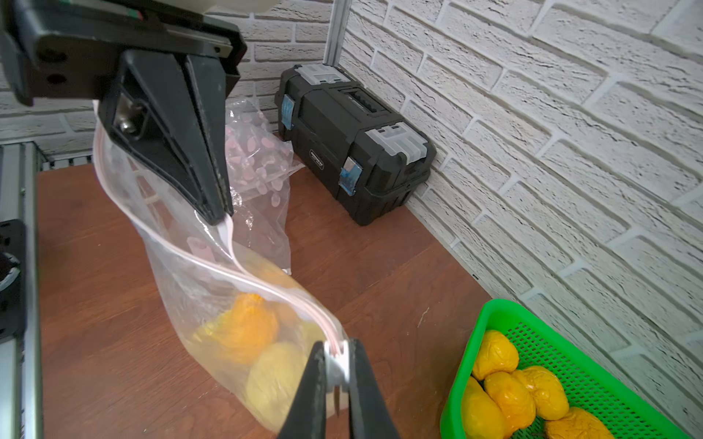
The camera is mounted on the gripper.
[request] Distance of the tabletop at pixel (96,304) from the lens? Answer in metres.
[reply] approx. 0.363 metres
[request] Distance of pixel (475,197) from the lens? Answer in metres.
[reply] approx. 0.567 metres
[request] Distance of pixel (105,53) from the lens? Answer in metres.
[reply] approx. 0.101 metres
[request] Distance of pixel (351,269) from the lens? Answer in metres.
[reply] approx. 0.503 metres
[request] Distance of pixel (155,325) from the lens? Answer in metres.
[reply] approx. 0.366 metres
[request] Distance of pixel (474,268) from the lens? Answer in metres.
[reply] approx. 0.615 metres
